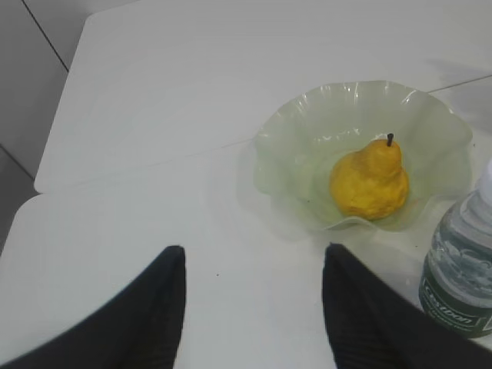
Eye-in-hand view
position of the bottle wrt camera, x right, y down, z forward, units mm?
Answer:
(131, 73, 239)
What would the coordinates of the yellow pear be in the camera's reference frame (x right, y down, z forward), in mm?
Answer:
(113, 6, 346)
